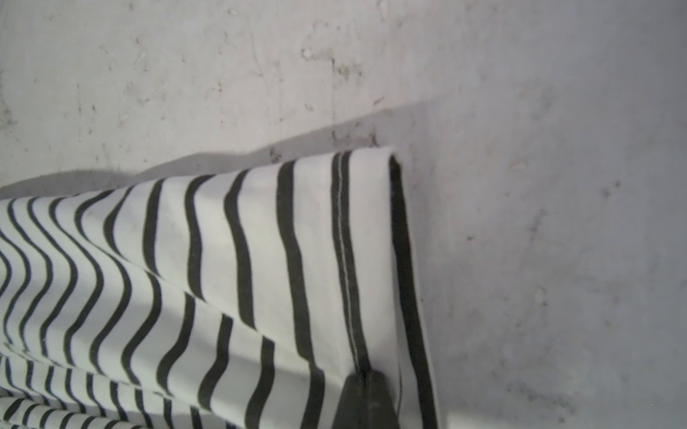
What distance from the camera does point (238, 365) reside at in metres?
0.116

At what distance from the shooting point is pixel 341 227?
3.38 inches

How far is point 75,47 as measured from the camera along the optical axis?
13.1 centimetres

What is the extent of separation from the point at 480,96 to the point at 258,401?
0.119 meters

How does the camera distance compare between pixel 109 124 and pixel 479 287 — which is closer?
pixel 479 287

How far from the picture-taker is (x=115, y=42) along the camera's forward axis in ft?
0.400

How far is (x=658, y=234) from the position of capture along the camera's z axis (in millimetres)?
64

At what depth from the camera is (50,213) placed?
0.142 metres

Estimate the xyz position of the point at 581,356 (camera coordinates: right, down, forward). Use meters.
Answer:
(0.063, 0.035, 0.074)

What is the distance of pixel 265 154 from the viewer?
0.103m

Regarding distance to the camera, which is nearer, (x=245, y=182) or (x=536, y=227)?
(x=536, y=227)

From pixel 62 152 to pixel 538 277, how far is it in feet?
0.644

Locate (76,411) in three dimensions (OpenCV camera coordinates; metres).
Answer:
(-0.149, 0.103, 0.175)

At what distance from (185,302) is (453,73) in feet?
0.410

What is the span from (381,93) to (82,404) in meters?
0.216

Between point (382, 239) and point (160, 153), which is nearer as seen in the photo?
point (382, 239)

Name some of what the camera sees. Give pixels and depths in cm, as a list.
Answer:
- striped cloth (173,284): 11.6 cm

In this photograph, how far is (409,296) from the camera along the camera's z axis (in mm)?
89
